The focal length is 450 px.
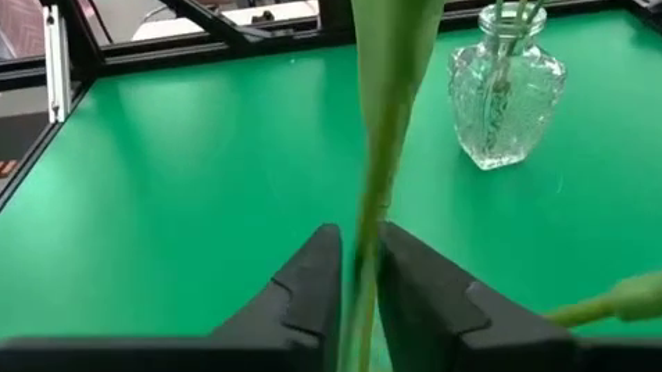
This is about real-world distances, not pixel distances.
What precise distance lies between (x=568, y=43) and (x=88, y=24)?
626 millimetres

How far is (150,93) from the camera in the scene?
0.594 metres

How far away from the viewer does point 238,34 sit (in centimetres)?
61.8

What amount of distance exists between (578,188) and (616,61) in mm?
225

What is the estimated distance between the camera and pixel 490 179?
0.394 meters

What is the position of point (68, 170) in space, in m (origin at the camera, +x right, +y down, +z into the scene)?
(-0.291, -0.018, 0.485)

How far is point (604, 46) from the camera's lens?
1.766 feet

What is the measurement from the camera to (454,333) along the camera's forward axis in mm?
64

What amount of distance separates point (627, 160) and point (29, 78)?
75.8cm

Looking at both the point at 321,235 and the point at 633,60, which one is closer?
the point at 321,235

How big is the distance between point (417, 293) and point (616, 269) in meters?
0.300

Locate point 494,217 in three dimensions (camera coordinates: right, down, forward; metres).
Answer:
(0.129, 0.024, 0.363)

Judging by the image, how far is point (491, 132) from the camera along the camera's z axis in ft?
1.217

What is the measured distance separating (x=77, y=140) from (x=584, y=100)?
22.32 inches

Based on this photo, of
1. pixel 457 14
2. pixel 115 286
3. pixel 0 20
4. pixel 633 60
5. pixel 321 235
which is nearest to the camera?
pixel 321 235

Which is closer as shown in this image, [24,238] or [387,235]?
[387,235]

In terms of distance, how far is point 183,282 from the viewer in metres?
0.350

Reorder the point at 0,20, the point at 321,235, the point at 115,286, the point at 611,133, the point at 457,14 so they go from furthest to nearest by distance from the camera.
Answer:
the point at 0,20 > the point at 457,14 > the point at 611,133 > the point at 115,286 > the point at 321,235

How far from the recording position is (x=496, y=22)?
336 mm

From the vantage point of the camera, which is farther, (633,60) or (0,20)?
(0,20)

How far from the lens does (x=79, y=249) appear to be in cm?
39.4

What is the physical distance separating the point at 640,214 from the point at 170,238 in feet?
1.229

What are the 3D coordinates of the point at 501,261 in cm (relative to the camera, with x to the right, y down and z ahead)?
(12.2, 5.4, 33.1)
